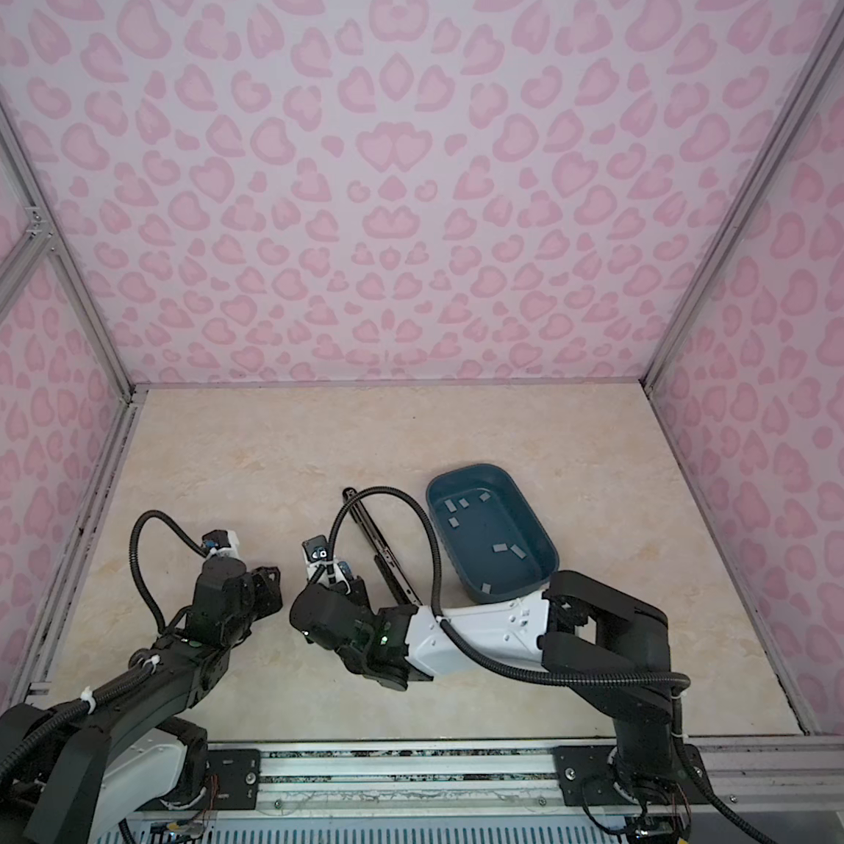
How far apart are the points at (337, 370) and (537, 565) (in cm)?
59.4
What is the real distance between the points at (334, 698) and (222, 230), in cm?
80.5
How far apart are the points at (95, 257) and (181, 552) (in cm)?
60.1
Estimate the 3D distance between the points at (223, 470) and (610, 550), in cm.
73.6
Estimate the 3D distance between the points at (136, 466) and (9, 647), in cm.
37.5
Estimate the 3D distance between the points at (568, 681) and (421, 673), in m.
0.189
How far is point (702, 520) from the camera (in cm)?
104.6
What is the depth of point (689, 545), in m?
0.981
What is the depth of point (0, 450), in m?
0.874
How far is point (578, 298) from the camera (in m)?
1.103
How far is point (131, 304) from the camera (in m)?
1.109
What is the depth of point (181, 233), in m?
0.990
